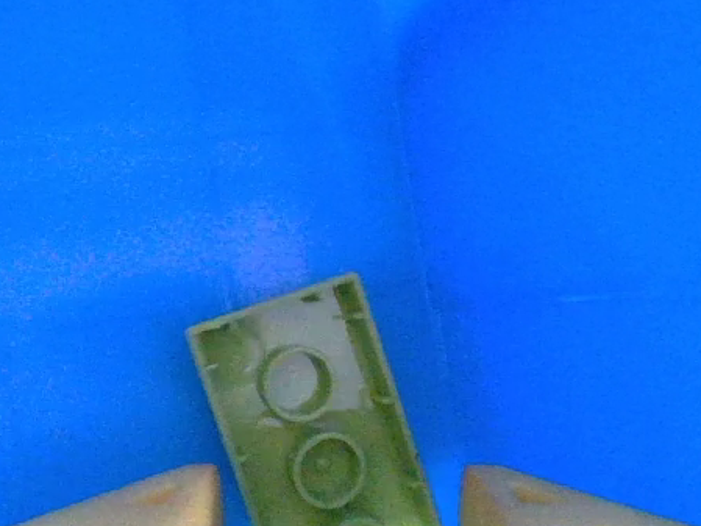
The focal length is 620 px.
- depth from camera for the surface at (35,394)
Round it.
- roughly 10 cm
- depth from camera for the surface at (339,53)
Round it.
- roughly 12 cm
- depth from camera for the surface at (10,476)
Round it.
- roughly 10 cm
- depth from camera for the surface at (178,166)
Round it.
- roughly 11 cm
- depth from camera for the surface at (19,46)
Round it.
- roughly 10 cm
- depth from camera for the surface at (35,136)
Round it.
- roughly 10 cm
